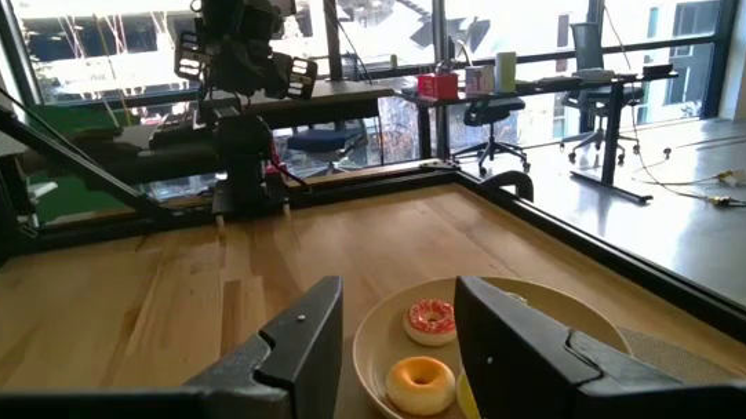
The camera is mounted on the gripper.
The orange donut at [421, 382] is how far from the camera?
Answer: 0.309 meters.
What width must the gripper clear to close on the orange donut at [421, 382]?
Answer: Maybe 0.046 meters.
